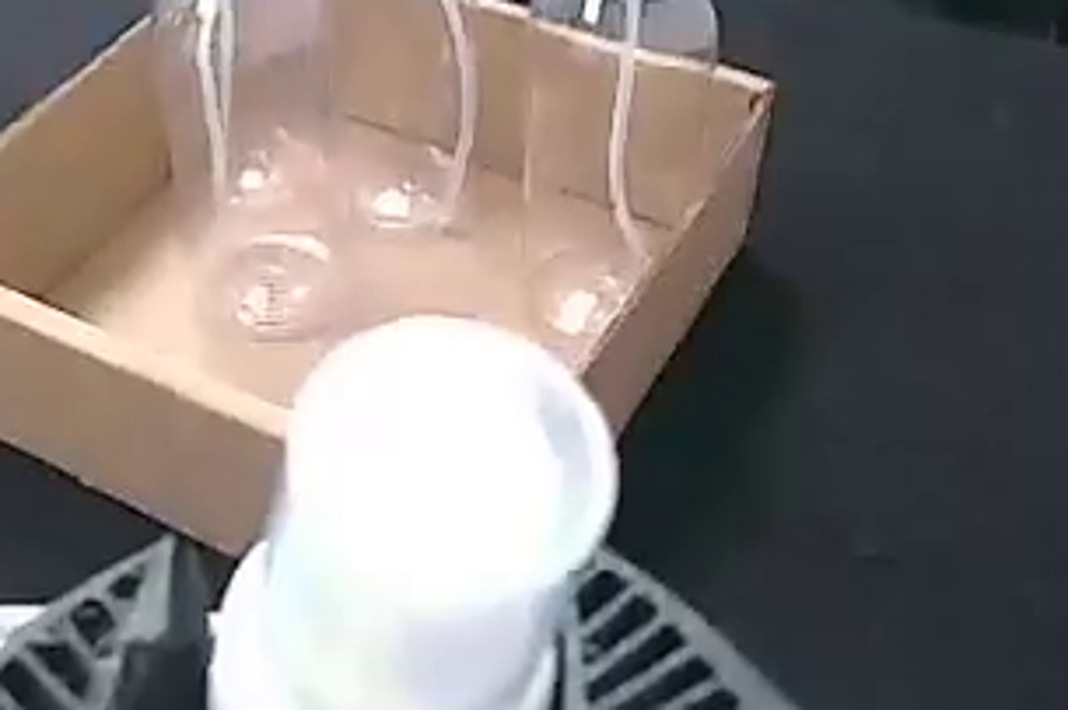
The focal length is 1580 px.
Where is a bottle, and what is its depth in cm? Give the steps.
Location: (618, 155)
Endpoints: (555, 27), (719, 27)
Size in the image = 719 − 555 = 164 px
Physical size ≈ 3.4 cm
Distance from the camera = focal length × physical size / size in the image = 1580 × 3.4 / 164 = 32.8 cm
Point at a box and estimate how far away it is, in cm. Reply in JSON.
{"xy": [57, 190], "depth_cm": 36.8}
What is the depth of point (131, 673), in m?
0.12
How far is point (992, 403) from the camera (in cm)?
33.5
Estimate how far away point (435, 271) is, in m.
0.36
